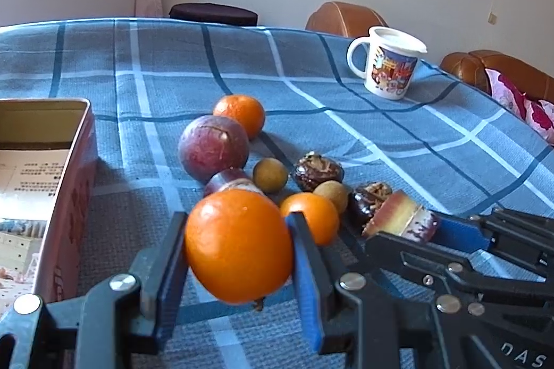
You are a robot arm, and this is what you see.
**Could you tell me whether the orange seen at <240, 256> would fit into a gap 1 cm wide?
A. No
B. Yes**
A

